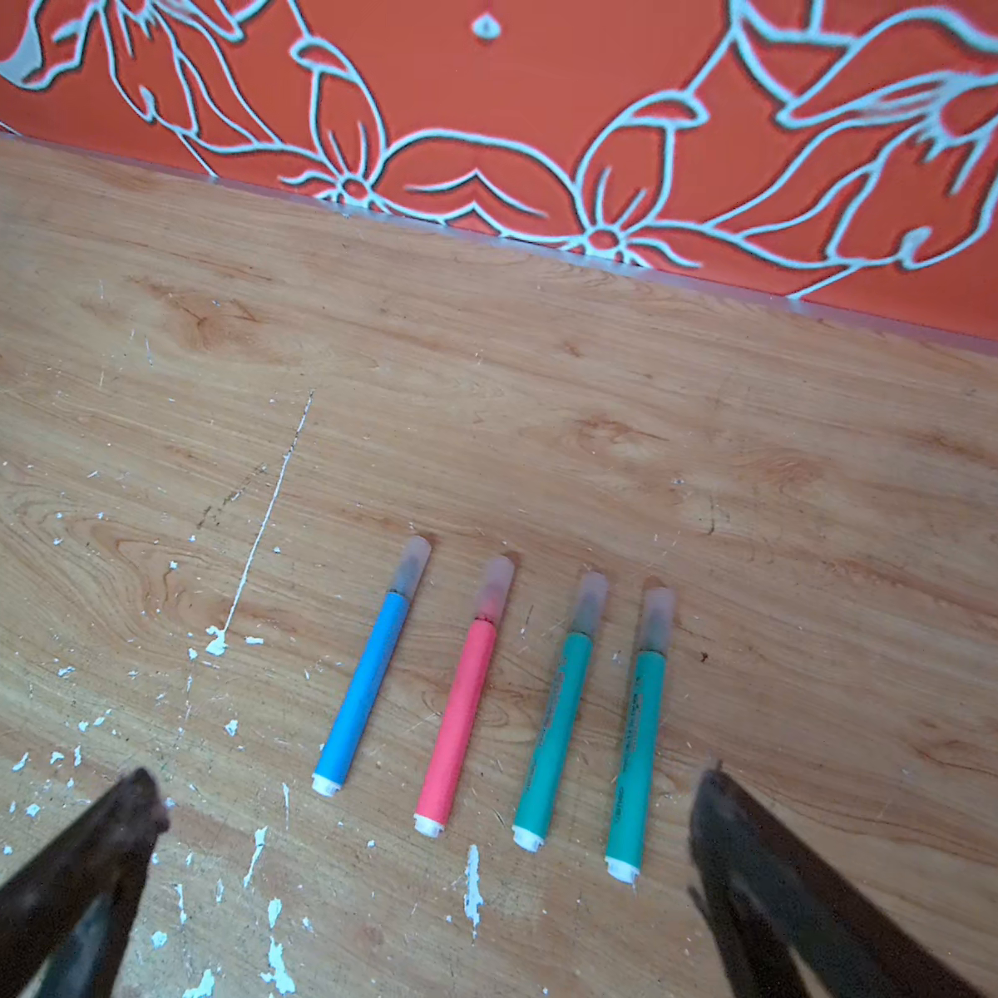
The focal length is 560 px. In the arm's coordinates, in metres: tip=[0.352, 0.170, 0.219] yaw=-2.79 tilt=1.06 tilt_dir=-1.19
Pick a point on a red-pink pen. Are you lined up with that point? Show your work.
Red-pink pen: pixel (432, 816)
Going straight down, the gripper lands at: (438, 853)
Error right in the image ≈ -0.002 m
Error up in the image ≈ 0.014 m
Image right, in the arm's axes = (cos(yaw), sin(yaw)) = (cos(-2.79), sin(-2.79)) = (-0.939, -0.344)
Image up, in the arm's axes = (-sin(yaw), cos(yaw)) = (0.344, -0.939)
Move = error right × image right + error up × image up = -0.002 × (-0.939, -0.344) + 0.014 × (0.344, -0.939) = (0.007, -0.012) m
Target = tip + move = (0.352, 0.170) + (0.007, -0.012) = (0.359, 0.158) m
Length of the move = √(0.007² + (-0.012)²) = 0.014 m
Lined up (within 0.02 m)? 0.014 < 0.02, so yes
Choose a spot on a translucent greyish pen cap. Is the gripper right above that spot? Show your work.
Translucent greyish pen cap: pixel (498, 573)
Going straight down, the gripper lands at: (438, 853)
Error right in the image ≈ 0.038 m
Error up in the image ≈ 0.128 m
Image right, in the arm's axes = (cos(yaw), sin(yaw)) = (cos(-2.79), sin(-2.79)) = (-0.939, -0.344)
Image up, in the arm's axes = (-sin(yaw), cos(yaw)) = (0.344, -0.939)
Move = error right × image right + error up × image up = 0.038 × (-0.939, -0.344) + 0.128 × (0.344, -0.939) = (0.008, -0.133) m
Target = tip + move = (0.352, 0.170) + (0.008, -0.133) = (0.360, 0.037) m
Length of the move = √(0.008² + (-0.133)²) = 0.133 m
Lined up (within 0.02 m)? 0.133 ≥ 0.02, so no
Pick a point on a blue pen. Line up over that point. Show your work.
Blue pen: pixel (332, 771)
Going straight down, the gripper lands at: (438, 853)
Error right in the image ≈ -0.051 m
Error up in the image ≈ 0.033 m
Image right, in the arm's axes = (cos(yaw), sin(yaw)) = (cos(-2.79), sin(-2.79)) = (-0.939, -0.344)
Image up, in the arm's axes = (-sin(yaw), cos(yaw)) = (0.344, -0.939)
Move = error right × image right + error up × image up = -0.051 × (-0.939, -0.344) + 0.033 × (0.344, -0.939) = (0.059, -0.013) m
Target = tip + move = (0.352, 0.170) + (0.059, -0.013) = (0.411, 0.157) m
Length of the move = √(0.059² + (-0.013)²) = 0.060 m
Lined up before the move (within 0.02 m)? 0.060 ≥ 0.02, so no
